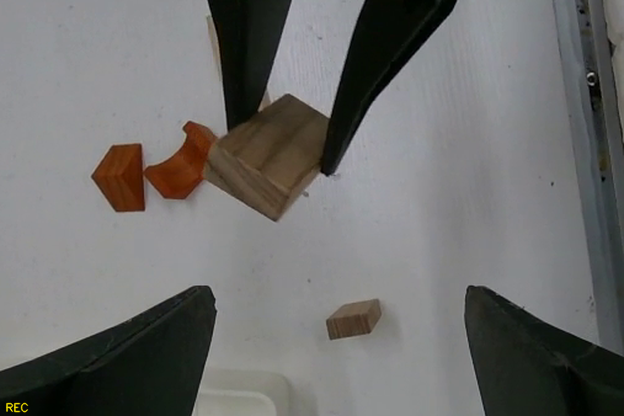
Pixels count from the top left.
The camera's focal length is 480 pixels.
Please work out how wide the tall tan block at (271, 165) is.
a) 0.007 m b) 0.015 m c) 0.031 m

c

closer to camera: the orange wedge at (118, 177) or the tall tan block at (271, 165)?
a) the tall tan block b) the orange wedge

a

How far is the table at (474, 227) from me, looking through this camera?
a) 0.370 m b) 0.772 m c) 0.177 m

a

